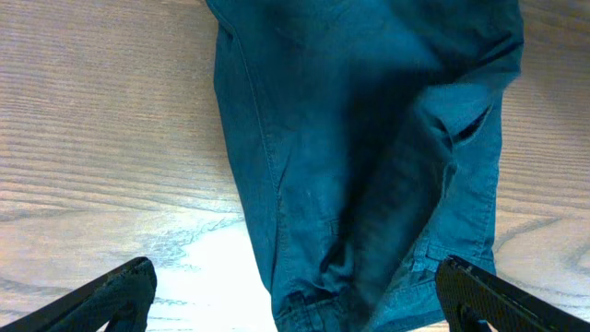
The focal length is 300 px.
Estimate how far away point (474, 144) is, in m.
0.288
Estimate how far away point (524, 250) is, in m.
0.298
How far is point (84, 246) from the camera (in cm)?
24.2
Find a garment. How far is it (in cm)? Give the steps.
Position in the image: (361, 83)
Edge pixels: (231, 166), (497, 166)
Apparent size = 497 - 231 = 266 px
Actual size ≈ 25.4 cm
Distance = focal length × actual size / apparent size = 300 × 25.4 / 266 = 28.6 cm
